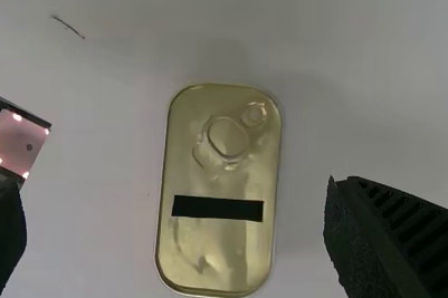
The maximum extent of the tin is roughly 5.0 inches.
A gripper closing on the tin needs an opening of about 2.7 inches.
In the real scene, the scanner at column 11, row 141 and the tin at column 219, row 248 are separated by 5.6 inches, point to point.
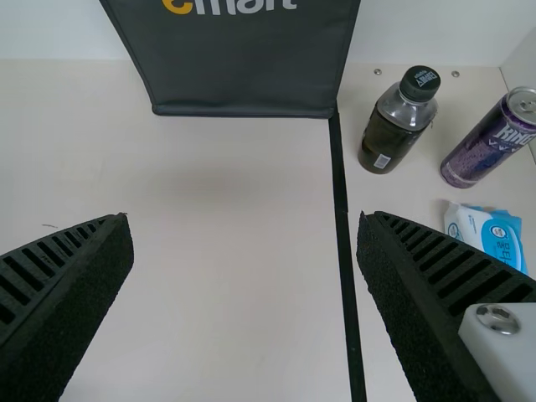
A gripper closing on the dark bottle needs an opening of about 2.7 inches.
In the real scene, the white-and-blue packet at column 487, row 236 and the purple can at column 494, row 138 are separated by 4.9 inches, point to point.
